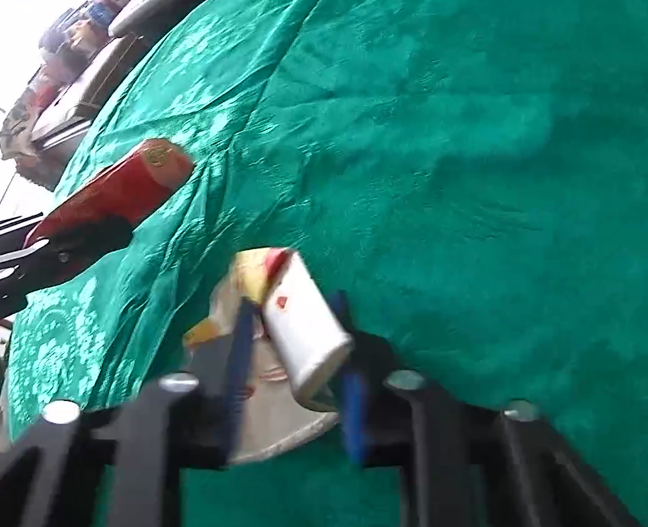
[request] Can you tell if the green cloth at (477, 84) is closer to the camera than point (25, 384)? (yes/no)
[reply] yes
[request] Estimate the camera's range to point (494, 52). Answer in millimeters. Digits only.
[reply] 152
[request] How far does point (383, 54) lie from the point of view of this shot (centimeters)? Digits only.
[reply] 18.8
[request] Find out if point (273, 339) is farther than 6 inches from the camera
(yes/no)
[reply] no
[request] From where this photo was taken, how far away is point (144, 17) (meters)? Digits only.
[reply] 0.549
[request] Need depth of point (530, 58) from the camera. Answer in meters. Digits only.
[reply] 0.140
